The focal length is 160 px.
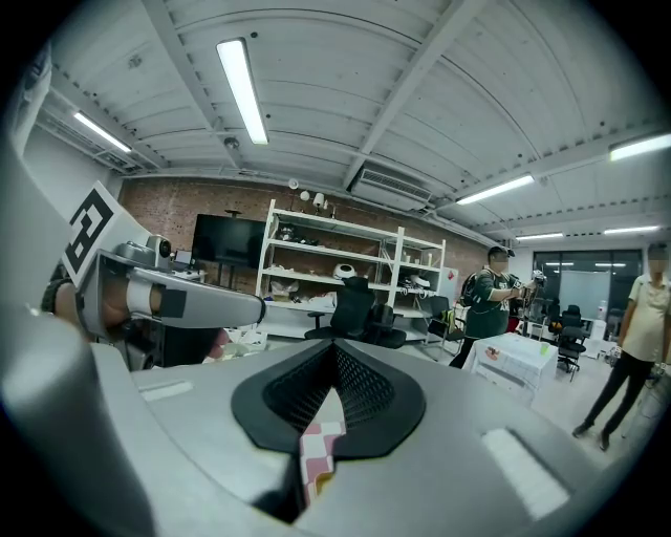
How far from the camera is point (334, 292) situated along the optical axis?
2.28 metres

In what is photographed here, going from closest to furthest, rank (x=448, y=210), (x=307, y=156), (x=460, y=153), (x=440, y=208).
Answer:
1. (x=460, y=153)
2. (x=307, y=156)
3. (x=440, y=208)
4. (x=448, y=210)

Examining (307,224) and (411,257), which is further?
(411,257)

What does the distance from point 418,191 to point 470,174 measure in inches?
32.17

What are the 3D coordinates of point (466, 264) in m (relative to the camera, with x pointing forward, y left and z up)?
(3.188, -3.129, -0.020)

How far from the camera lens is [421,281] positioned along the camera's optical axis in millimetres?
2419

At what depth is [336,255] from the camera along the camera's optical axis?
260.7 centimetres

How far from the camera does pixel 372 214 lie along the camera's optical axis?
277.7 centimetres

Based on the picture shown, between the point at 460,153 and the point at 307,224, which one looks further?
the point at 307,224

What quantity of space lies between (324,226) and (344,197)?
72.9cm

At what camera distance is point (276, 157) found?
2.17 meters

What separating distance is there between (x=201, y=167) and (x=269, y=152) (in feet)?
5.38

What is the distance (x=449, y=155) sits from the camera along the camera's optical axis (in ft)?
4.91

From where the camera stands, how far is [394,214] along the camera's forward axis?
286.5cm

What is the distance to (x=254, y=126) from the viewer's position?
44.38 inches

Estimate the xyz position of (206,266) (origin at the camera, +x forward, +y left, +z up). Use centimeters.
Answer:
(219.4, 217.0, -4.9)

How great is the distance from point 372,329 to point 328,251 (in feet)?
3.68
